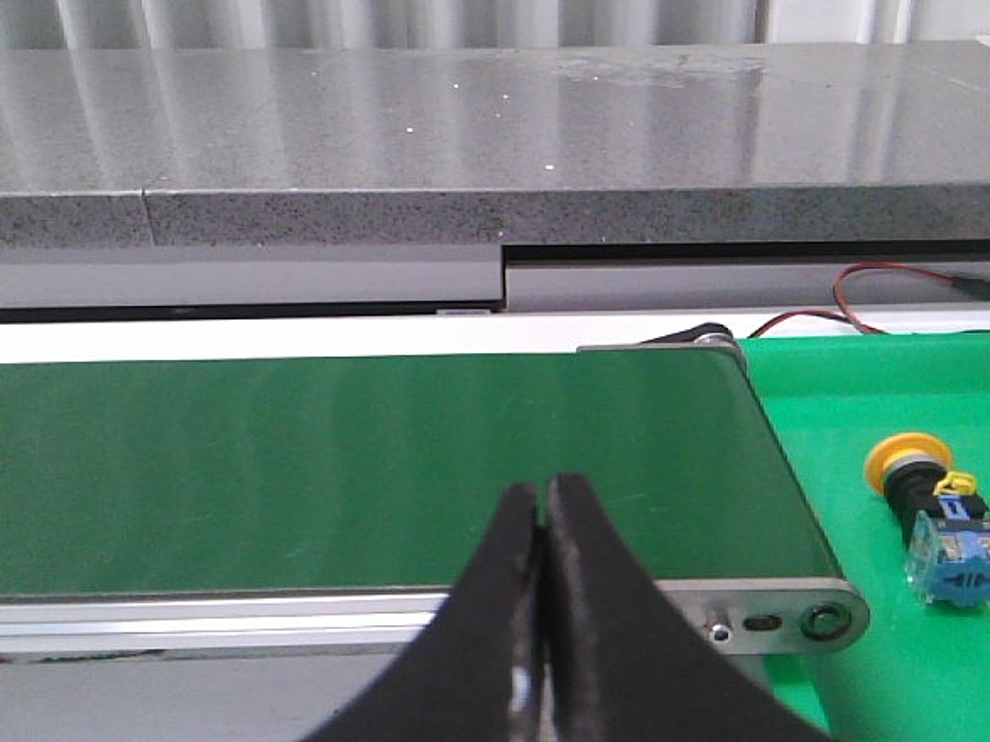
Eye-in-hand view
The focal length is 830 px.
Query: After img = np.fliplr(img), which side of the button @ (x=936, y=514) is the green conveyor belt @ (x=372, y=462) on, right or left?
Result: right
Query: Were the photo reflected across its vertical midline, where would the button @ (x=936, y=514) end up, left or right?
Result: left
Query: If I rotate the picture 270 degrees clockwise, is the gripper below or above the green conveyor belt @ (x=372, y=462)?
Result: above
